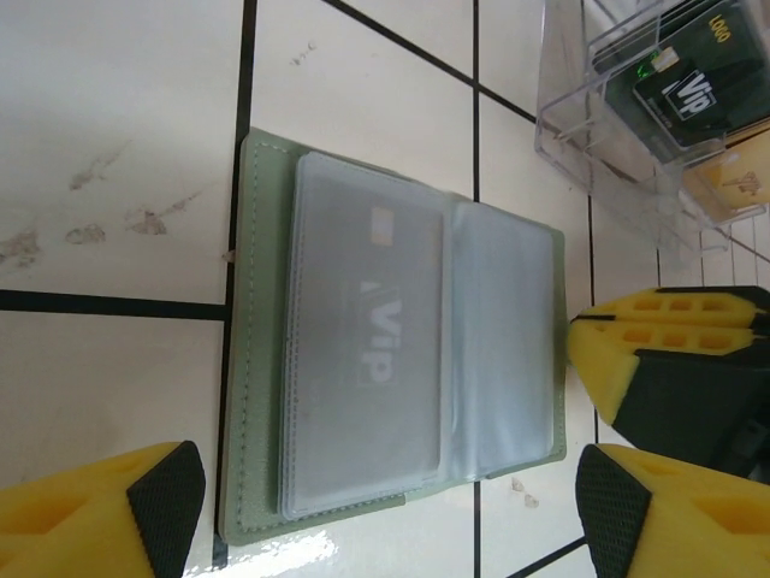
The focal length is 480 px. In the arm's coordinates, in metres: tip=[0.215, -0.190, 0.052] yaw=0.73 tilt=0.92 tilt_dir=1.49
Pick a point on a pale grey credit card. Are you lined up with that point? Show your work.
Pale grey credit card: pixel (367, 349)
Spot straight below the gripper: (288, 438)
Offset right in the picture: about 0.024 m
Offset up in the picture: about 0.022 m
Picture right, in the arm's axes = (cos(yaw), sin(yaw)) = (cos(0.73), sin(0.73)) = (0.745, 0.667)
Picture up, in the arm's axes = (-sin(yaw), cos(yaw)) = (-0.667, 0.745)
Move = offset right * picture right + offset up * picture up = 0.024 * (0.745, 0.667) + 0.022 * (-0.667, 0.745) = (0.003, 0.032) m
Target = tip + move = (0.215, -0.190) + (0.003, 0.032) = (0.218, -0.158) m
Distance to move = sqrt(0.003^2 + 0.032^2) = 0.032 m
Lined up (within 0.02 m)? 0.032 >= 0.02, so no
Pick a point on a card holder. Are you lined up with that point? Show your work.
Card holder: pixel (255, 361)
Spot straight below the gripper: (288, 438)
Offset right in the picture: about -0.007 m
Offset up in the picture: about 0.019 m
Picture right, in the arm's axes = (cos(yaw), sin(yaw)) = (cos(0.73), sin(0.73)) = (0.745, 0.667)
Picture up, in the arm's axes = (-sin(yaw), cos(yaw)) = (-0.667, 0.745)
Move = offset right * picture right + offset up * picture up = -0.007 * (0.745, 0.667) + 0.019 * (-0.667, 0.745) = (-0.018, 0.009) m
Target = tip + move = (0.215, -0.190) + (-0.018, 0.009) = (0.197, -0.181) m
Distance to move = sqrt((-0.018)^2 + 0.009^2) = 0.02012 m
Lined up (within 0.02 m)? 0.02012 >= 0.02, so no
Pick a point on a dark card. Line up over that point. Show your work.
Dark card: pixel (691, 90)
Spot straight below the gripper: (288, 438)
Offset right in the picture: about 0.179 m
Offset up in the picture: about 0.139 m
Picture right, in the arm's axes = (cos(yaw), sin(yaw)) = (cos(0.73), sin(0.73)) = (0.745, 0.667)
Picture up, in the arm's axes = (-sin(yaw), cos(yaw)) = (-0.667, 0.745)
Move = offset right * picture right + offset up * picture up = 0.179 * (0.745, 0.667) + 0.139 * (-0.667, 0.745) = (0.041, 0.223) m
Target = tip + move = (0.215, -0.190) + (0.041, 0.223) = (0.256, 0.033) m
Distance to move = sqrt(0.041^2 + 0.223^2) = 0.227 m
Lined up before moving (within 0.02 m)? 0.227 >= 0.02, so no
